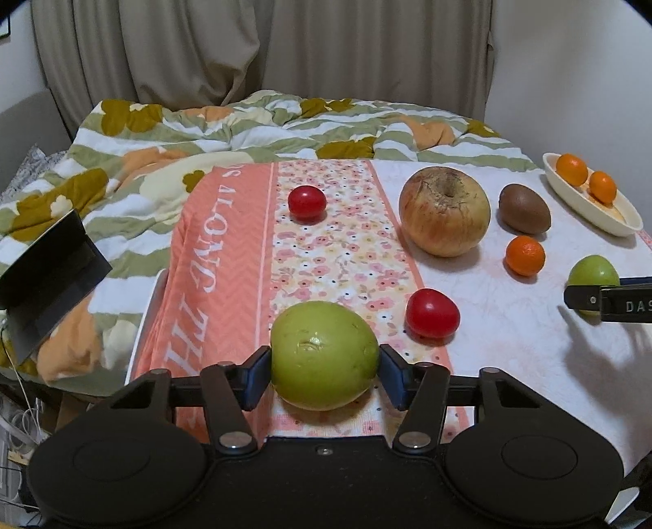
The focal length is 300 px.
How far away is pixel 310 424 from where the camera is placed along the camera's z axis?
0.146 m

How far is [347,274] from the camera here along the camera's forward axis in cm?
21.8

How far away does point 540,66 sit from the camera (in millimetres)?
730

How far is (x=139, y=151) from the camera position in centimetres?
69.3

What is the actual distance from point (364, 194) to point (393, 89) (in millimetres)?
1319

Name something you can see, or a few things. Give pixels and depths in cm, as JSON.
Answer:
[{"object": "big apple", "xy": [444, 212], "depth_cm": 19.3}]

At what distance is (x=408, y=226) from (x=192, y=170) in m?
0.600

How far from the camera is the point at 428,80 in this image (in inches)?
47.93

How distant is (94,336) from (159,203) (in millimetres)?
326

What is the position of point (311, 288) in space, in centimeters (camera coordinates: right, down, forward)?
(-1.0, 0.3, 20.9)

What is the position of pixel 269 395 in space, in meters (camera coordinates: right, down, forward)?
(-0.030, 0.060, 0.155)

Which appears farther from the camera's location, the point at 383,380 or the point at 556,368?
the point at 556,368

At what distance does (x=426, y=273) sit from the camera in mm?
220

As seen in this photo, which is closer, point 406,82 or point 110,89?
point 110,89

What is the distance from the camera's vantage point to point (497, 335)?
18.3 cm

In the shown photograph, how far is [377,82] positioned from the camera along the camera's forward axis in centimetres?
119.7

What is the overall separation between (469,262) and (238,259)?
0.185m

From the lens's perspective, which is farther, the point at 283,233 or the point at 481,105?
the point at 481,105
